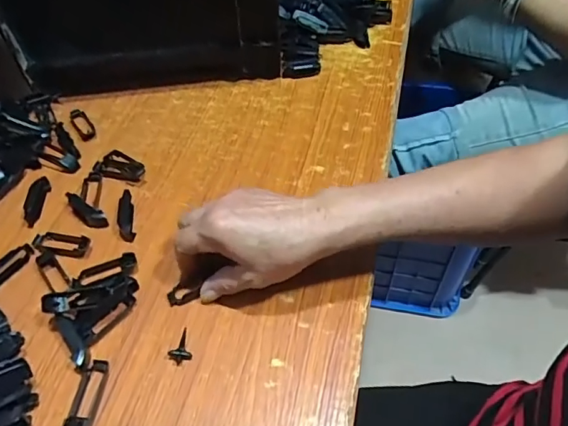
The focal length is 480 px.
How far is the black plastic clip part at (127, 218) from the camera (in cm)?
47.1
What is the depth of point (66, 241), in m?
0.447
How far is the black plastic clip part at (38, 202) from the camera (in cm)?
48.2
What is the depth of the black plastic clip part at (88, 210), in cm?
47.2
